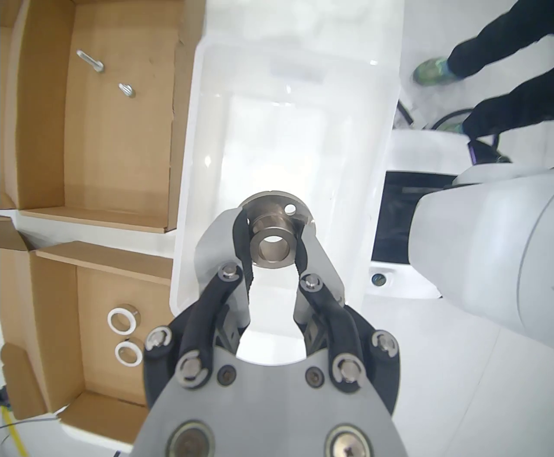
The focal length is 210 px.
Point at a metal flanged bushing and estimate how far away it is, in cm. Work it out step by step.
Pixel: (275, 214)
Opposite edges: (272, 191), (287, 265)
Apparent size = √((287 - 272)² + (265 - 191)²) = 76 px
Actual size ≈ 4.8 cm
Depth = focal length × actual size / apparent size = 210 × 4.8 / 76 = 13.3 cm
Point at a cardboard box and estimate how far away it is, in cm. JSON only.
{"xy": [58, 294], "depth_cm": 30.7}
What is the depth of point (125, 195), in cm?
30.6
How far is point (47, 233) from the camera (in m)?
0.320
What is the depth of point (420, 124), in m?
0.962
